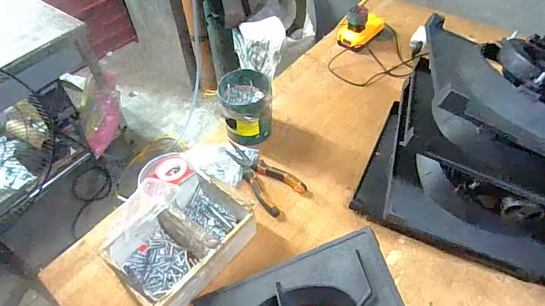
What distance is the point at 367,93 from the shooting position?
0.90 metres

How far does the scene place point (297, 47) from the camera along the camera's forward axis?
1.16 meters

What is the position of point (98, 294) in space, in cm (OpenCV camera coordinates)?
(-29.6, 24.0, 62.0)

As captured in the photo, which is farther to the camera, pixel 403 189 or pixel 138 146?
pixel 138 146

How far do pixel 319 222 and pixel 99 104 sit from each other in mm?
1229

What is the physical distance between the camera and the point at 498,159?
0.52 metres

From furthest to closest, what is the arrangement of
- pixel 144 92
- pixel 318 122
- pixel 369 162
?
pixel 144 92 > pixel 318 122 > pixel 369 162

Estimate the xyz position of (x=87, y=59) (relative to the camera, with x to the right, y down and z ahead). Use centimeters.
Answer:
(-77.0, -39.0, 146.8)

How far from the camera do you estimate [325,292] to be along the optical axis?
53.0cm

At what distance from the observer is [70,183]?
1632 mm

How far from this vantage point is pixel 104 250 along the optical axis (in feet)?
1.88

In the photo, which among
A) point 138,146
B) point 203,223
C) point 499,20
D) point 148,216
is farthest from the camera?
point 138,146

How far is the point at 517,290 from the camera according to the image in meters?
0.60

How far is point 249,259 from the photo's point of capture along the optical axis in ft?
2.16

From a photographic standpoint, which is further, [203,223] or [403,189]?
[203,223]

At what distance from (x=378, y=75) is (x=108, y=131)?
3.921ft

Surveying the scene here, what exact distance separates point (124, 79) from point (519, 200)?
2.15m

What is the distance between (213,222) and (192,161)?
0.14 metres

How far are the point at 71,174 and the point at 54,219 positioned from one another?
0.718 feet

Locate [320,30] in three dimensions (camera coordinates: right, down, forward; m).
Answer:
(0.179, -0.466, 1.381)

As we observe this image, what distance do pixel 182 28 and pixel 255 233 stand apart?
147.9cm

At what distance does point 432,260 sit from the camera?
641 millimetres

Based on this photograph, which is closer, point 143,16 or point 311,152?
point 311,152
